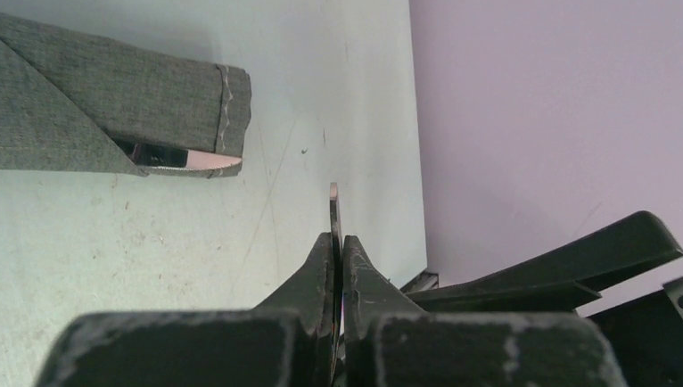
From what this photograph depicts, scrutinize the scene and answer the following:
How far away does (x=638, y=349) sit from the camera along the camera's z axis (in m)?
0.16

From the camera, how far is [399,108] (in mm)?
696

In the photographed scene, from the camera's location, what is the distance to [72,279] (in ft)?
0.84

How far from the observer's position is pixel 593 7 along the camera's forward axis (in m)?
0.61

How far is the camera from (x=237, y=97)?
0.33 meters

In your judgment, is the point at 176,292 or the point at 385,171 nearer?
the point at 176,292

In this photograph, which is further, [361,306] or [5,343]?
[5,343]

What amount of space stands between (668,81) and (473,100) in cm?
29.1

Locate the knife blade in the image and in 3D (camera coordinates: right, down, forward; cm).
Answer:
[194, 160], at (-12.0, -2.7, 31.5)

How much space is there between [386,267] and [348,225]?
0.14 metres

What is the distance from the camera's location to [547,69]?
66.0 centimetres

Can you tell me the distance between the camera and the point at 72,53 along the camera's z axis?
0.23m

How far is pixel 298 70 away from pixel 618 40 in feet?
1.71

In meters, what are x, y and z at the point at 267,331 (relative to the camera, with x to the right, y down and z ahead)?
(-0.006, 0.012, 0.033)

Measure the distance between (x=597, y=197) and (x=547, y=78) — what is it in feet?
0.73

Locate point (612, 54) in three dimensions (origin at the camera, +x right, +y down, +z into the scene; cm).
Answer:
(43.6, -22.3, 60.8)

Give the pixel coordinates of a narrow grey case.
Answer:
[73, 99]

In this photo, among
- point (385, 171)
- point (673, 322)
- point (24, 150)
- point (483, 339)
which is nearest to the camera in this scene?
point (483, 339)

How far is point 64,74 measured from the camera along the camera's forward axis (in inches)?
9.09
